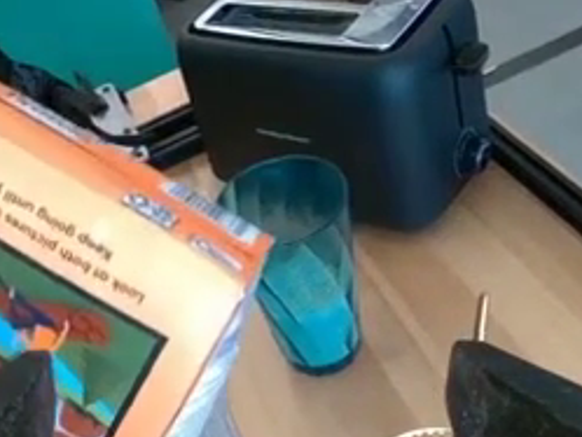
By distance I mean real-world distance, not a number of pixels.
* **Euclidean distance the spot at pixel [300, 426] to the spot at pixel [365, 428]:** 4.8 centimetres
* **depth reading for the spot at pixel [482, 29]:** 245.8 centimetres
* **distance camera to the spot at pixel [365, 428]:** 55.9 centimetres
